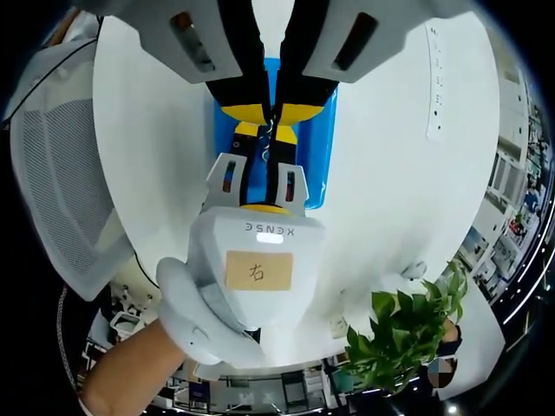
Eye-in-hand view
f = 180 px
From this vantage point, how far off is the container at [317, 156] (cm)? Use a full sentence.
The distance between the lens and the container at [317, 156] is 20.7cm.
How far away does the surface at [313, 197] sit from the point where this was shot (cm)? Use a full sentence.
The range from the camera to the surface at [313, 197] is 22.6cm.
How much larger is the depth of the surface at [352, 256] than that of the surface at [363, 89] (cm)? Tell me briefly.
Depth-wise, the surface at [352, 256] exceeds the surface at [363, 89] by 17.2cm.
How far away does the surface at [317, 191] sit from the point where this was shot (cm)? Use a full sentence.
From where the picture was taken, the surface at [317, 191] is about 21.7cm away.
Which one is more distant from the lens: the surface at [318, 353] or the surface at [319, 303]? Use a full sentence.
Of the surface at [318, 353] and the surface at [319, 303], the camera is farther from the surface at [318, 353].
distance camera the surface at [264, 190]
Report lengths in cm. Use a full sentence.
In this image, the depth of the surface at [264, 190] is roughly 24.6cm.
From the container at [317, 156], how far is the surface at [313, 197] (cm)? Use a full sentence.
As the crow flies, the container at [317, 156] to the surface at [313, 197] is 5.1cm.
